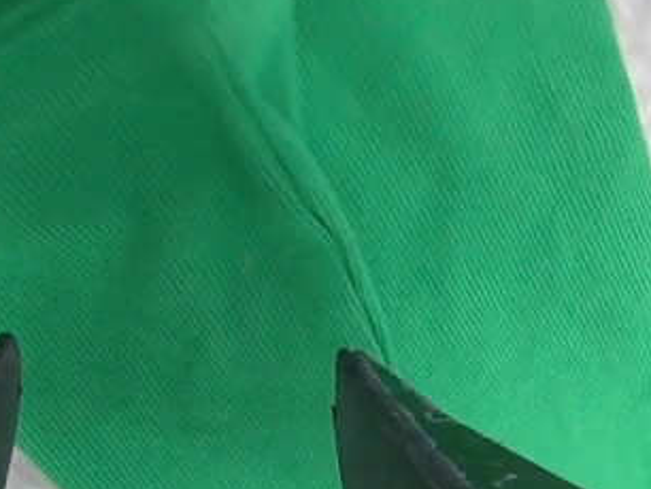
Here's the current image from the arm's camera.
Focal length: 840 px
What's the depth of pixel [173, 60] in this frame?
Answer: About 17.1 centimeters
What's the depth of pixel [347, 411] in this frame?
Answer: About 14.4 centimeters
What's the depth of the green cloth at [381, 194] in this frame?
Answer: About 20.2 centimeters
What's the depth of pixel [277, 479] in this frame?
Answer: About 22.1 centimeters
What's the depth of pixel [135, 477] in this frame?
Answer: About 20.6 centimeters
